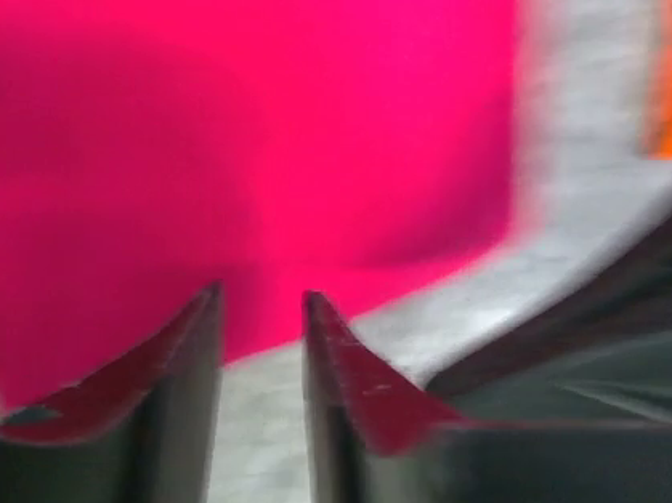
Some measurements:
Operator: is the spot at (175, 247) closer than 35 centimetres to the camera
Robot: yes
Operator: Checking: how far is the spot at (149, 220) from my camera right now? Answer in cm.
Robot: 19 centimetres
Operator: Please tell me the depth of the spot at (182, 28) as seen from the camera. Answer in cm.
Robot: 18 centimetres
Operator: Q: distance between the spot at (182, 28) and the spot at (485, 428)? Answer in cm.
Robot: 17 centimetres
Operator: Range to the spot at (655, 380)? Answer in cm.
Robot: 15 centimetres
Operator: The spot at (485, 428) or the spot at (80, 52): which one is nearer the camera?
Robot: the spot at (485, 428)
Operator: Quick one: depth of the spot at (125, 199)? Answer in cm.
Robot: 18 centimetres
